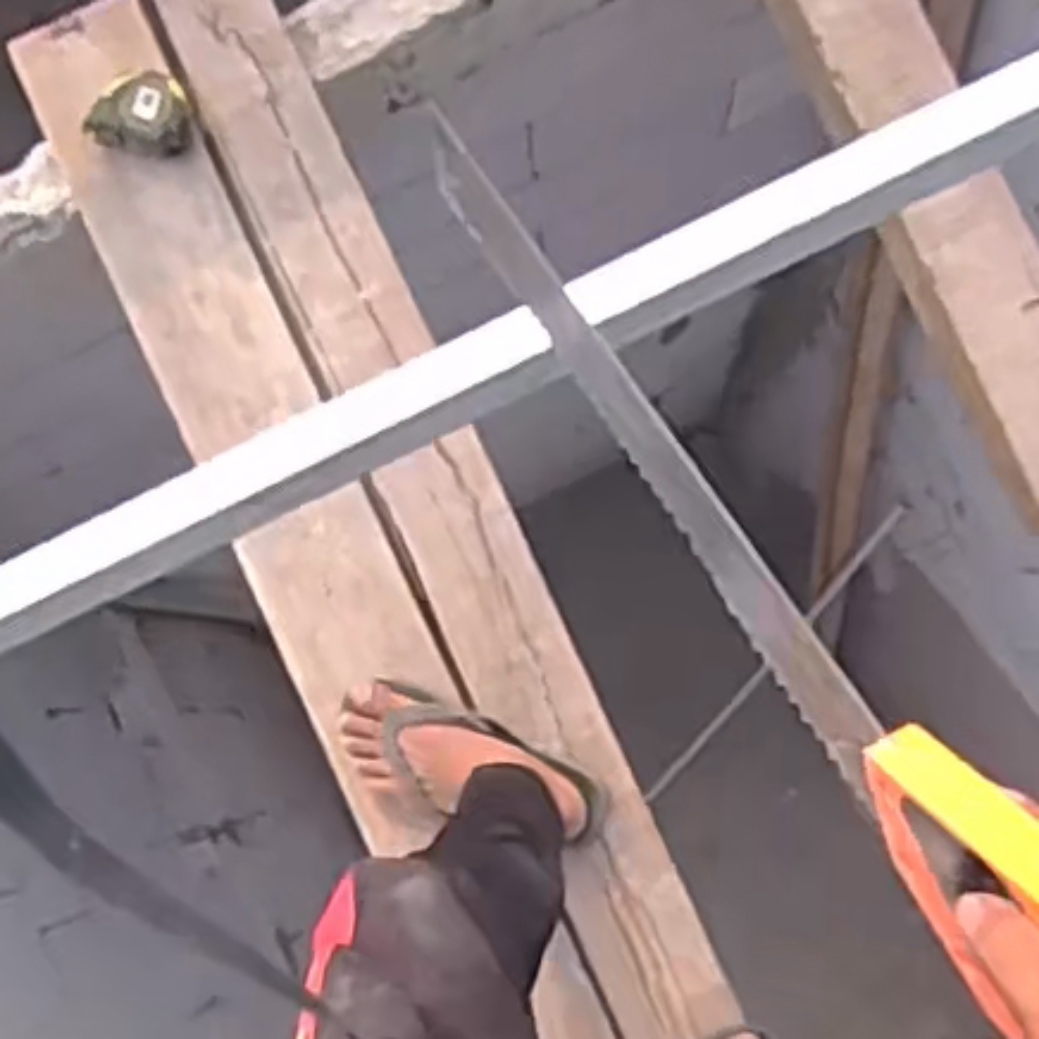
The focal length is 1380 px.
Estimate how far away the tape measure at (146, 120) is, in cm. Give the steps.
Edge pixels: (83, 123), (196, 123)
True span: about 11.6 cm
Apparent span = 196 - 83 = 113 px
Distance = focal length * true span / apparent span = 1380 * 11.6 / 113 = 141.7 cm
